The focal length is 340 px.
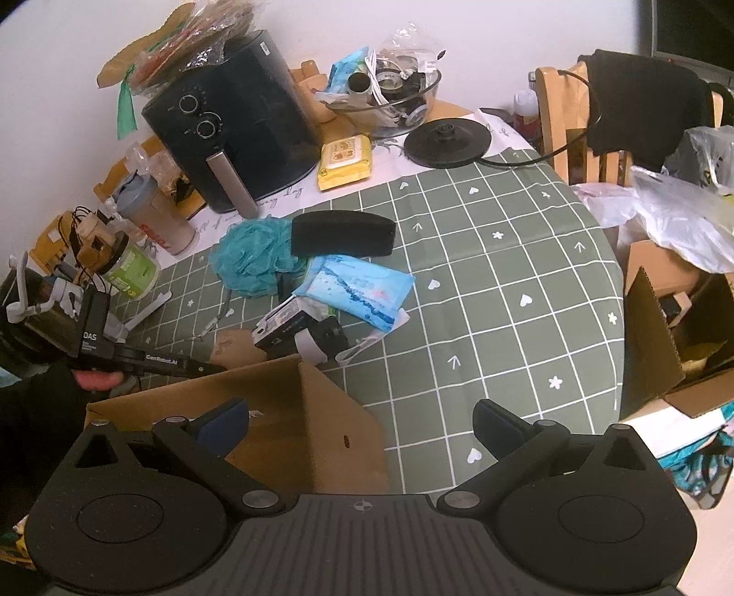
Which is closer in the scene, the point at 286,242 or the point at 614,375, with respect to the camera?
the point at 614,375

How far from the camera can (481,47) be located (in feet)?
2.04

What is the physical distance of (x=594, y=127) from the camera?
1.291 feet

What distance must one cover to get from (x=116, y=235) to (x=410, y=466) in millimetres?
655

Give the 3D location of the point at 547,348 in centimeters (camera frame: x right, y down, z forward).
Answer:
(18.9, 3.0, 31.7)

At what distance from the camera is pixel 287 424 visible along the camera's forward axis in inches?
11.96

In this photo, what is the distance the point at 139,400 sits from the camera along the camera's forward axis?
0.24 m

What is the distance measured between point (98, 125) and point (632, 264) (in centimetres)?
132.3

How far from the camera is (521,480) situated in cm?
6.1

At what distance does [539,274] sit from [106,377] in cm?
49.9

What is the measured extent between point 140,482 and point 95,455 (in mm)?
24

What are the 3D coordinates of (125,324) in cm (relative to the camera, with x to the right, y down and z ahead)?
(-44.0, 0.9, 52.9)

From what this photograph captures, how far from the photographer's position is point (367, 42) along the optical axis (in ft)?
2.02

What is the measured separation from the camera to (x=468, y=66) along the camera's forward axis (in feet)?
2.20

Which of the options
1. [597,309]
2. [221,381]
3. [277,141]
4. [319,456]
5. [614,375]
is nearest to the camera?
[319,456]

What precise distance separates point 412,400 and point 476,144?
0.42 meters

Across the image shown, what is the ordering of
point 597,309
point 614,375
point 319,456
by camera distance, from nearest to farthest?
point 319,456, point 614,375, point 597,309

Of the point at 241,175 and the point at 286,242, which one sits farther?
the point at 241,175

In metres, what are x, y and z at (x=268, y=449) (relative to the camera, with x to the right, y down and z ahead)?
(-0.104, 0.143, 0.352)

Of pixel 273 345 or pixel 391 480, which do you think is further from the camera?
pixel 273 345

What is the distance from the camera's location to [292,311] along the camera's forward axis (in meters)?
0.37

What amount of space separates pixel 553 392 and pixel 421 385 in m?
0.14

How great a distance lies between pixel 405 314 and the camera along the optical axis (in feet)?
1.27
